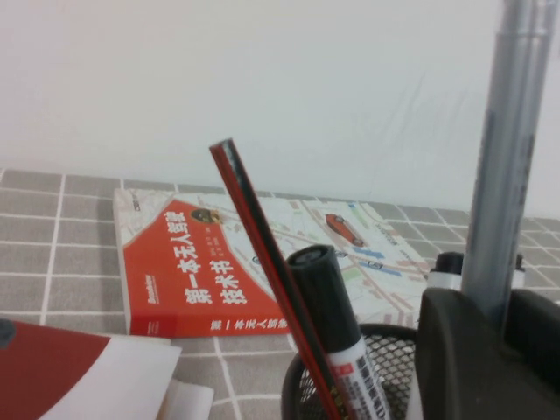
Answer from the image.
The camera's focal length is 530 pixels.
Distance, pixel 502,101 to the thin red pencil at 267,263?
A) 6 inches
B) 3 inches
C) 11 inches
D) 21 inches
Answer: B) 3 inches
What is the distance between the camera and the thin red pencil at 267,263?
A) 11 inches
B) 6 inches
Answer: B) 6 inches
Which one is farther, camera-wise: pixel 451,100 or pixel 503,132?
A) pixel 451,100
B) pixel 503,132
Answer: A) pixel 451,100
Give me the depth of pixel 502,101.
A) 2 inches
B) 4 inches
C) 8 inches
Answer: B) 4 inches
